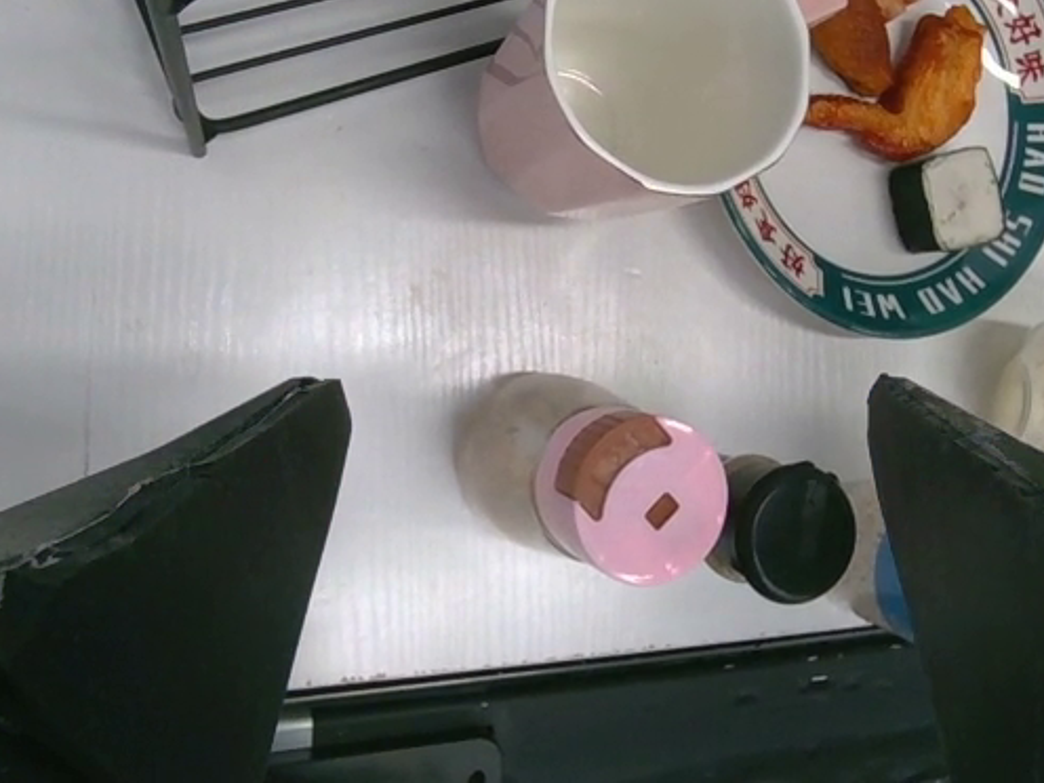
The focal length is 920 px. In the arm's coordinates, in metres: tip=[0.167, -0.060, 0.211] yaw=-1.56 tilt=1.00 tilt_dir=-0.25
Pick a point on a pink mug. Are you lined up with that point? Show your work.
Pink mug: at (647, 78)
Going straight down, the gripper lands at: (401, 373)
Error right in the image ~ 0.074 m
Error up in the image ~ 0.104 m
Image right, in the arm's axes = (cos(yaw), sin(yaw)) = (cos(-1.56), sin(-1.56)) = (0.011, -1.000)
Image up, in the arm's axes = (-sin(yaw), cos(yaw)) = (1.000, 0.011)
Move = error right * image right + error up * image up = 0.074 * (0.011, -1.000) + 0.104 * (1.000, 0.011) = (0.105, -0.073) m
Goal = tip + move = (0.167, -0.060) + (0.105, -0.073) = (0.272, -0.133) m
Distance to move = sqrt(0.105**2 + (-0.073)**2) = 0.128 m
Lined up (within 0.02 m)? 0.128 >= 0.02, so no
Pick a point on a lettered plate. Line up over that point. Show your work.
Lettered plate: at (813, 224)
Going straight down, the gripper lands at: (401, 373)
Error right in the image ~ 0.171 m
Error up in the image ~ 0.064 m
Image right, in the arm's axes = (cos(yaw), sin(yaw)) = (cos(-1.56), sin(-1.56)) = (0.011, -1.000)
Image up, in the arm's axes = (-sin(yaw), cos(yaw)) = (1.000, 0.011)
Move = error right * image right + error up * image up = 0.171 * (0.011, -1.000) + 0.064 * (1.000, 0.011) = (0.066, -0.170) m
Goal = tip + move = (0.167, -0.060) + (0.066, -0.170) = (0.233, -0.230) m
Distance to move = sqrt(0.066**2 + (-0.170)**2) = 0.182 m
Lined up before moving (within 0.02 m)? 0.182 >= 0.02, so no
